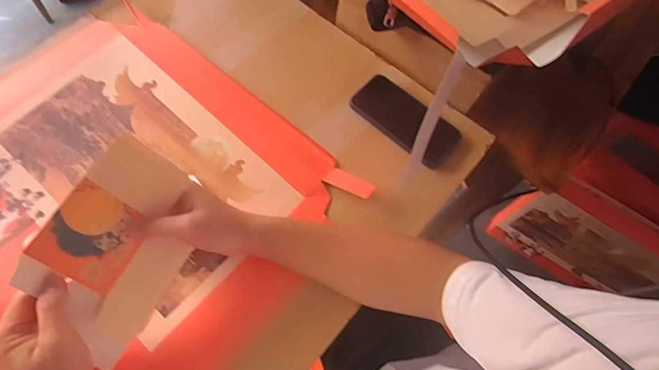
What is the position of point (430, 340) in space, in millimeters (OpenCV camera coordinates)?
(152, 237, 619)

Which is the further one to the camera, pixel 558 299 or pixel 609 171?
pixel 609 171

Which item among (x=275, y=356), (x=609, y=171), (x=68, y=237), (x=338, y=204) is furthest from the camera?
(x=609, y=171)

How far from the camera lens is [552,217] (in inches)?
47.90

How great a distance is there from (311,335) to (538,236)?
3.636 feet

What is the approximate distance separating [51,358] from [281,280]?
0.23 m

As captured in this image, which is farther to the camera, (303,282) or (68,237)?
(303,282)

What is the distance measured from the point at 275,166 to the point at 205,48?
9.63 inches

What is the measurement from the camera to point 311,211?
0.52 metres

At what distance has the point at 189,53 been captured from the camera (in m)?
0.58

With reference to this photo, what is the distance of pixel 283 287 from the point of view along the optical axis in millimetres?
455

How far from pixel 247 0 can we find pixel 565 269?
131.7cm

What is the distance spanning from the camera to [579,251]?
4.175 feet

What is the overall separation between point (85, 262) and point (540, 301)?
0.41 metres

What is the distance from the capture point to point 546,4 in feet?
1.87

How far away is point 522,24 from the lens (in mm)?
558

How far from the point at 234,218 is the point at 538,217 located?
1110 mm

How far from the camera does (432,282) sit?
0.44 meters

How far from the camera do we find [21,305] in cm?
33.1

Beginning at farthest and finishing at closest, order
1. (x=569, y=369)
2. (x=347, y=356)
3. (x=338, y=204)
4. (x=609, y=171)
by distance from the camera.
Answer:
(x=609, y=171) > (x=347, y=356) > (x=338, y=204) > (x=569, y=369)

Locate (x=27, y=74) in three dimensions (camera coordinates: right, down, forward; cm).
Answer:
(-44.0, -16.2, 54.7)

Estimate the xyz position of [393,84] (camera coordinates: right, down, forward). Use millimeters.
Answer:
(93, -150, 603)

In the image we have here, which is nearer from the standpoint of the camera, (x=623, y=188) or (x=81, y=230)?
(x=81, y=230)
